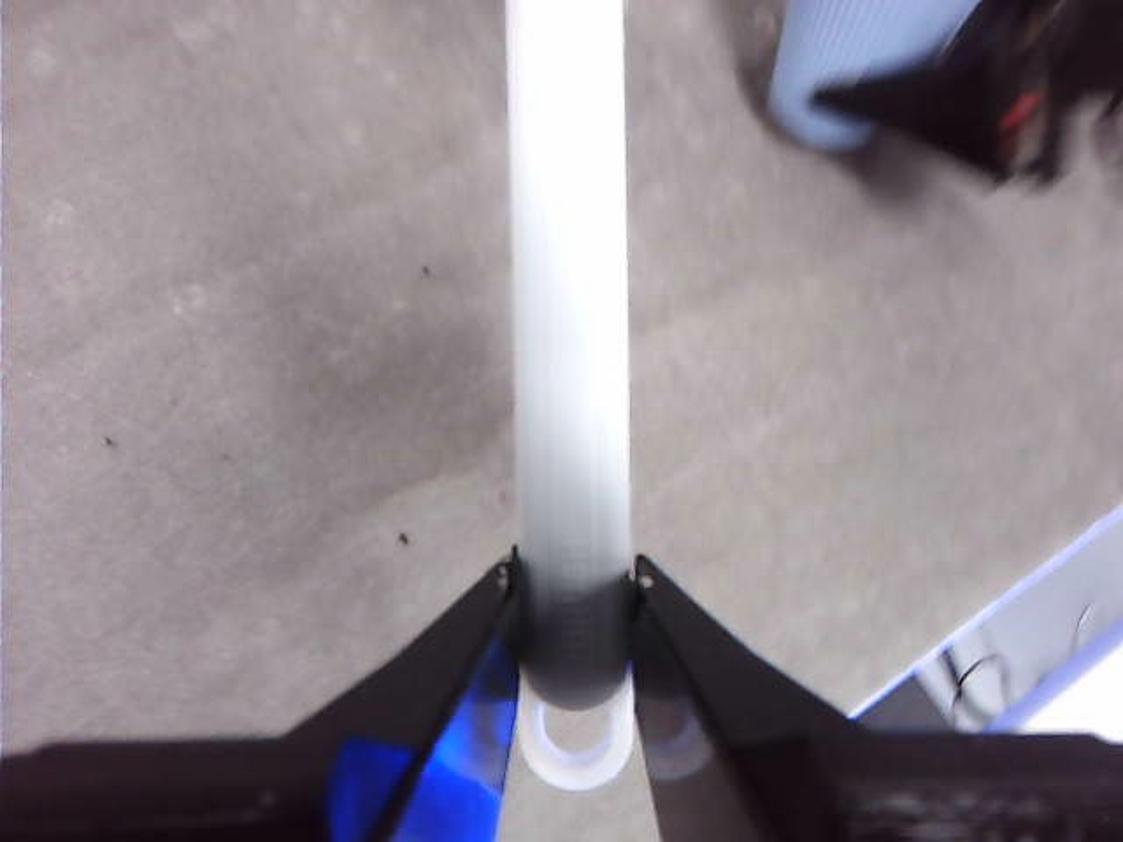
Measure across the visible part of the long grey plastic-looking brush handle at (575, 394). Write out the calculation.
True span: about 1.7 cm
Edge pixels: (515, 396), (629, 393)
Apparent span = sqrt((629 - 515)^2 + (396 - 393)^2) = 114 px
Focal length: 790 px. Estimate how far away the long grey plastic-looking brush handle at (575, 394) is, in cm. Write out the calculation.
Distance = focal length * true span / apparent span = 790 * 1.7 / 114 = 11.8 cm
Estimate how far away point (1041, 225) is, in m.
0.394
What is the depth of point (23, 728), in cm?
28.6
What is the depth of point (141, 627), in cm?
30.0
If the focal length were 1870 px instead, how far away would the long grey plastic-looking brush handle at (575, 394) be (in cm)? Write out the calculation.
Distance = focal length * true span / apparent span = 1870 * 1.7 / 114 = 27.9 cm
